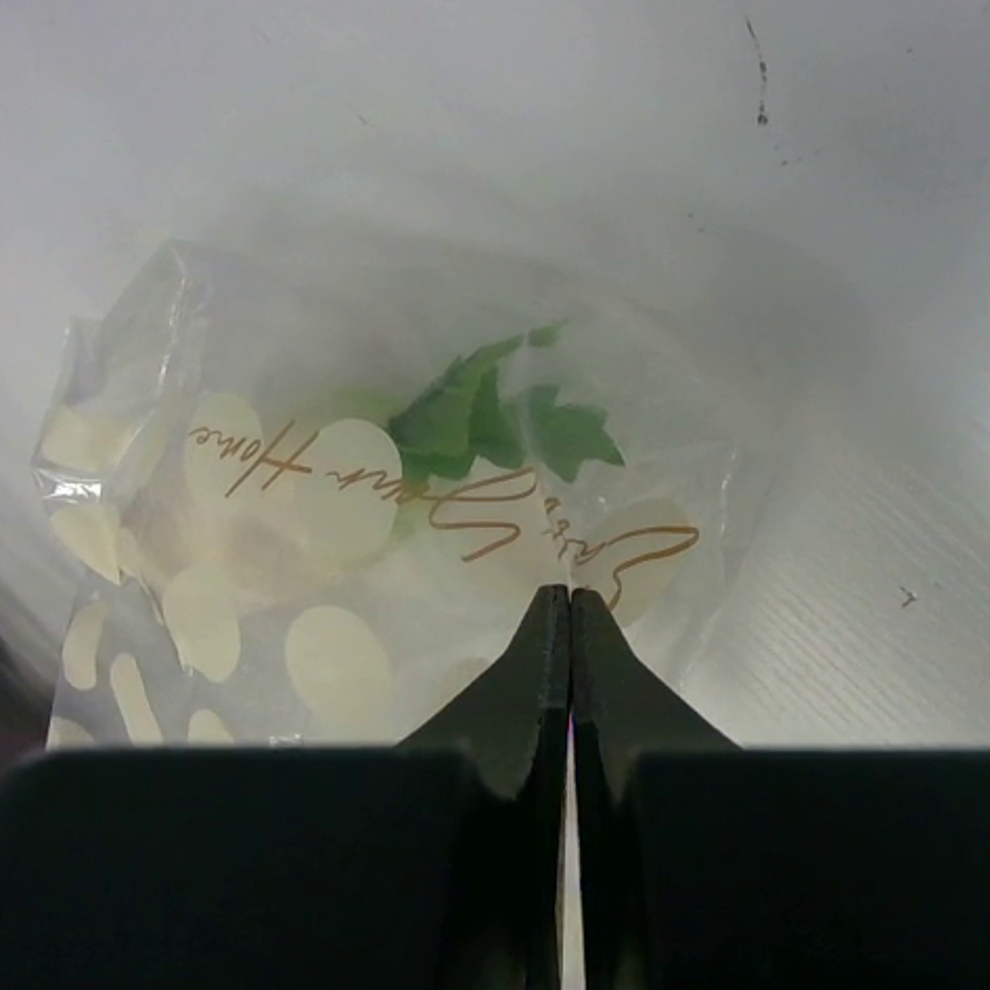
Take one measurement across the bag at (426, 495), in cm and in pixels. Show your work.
True size ~ 19.9 cm
Edges: (42, 495), (762, 495)
Size in the image = 762 - 42 = 720 px
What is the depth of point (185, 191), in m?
0.268
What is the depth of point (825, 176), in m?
0.188
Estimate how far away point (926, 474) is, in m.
0.195
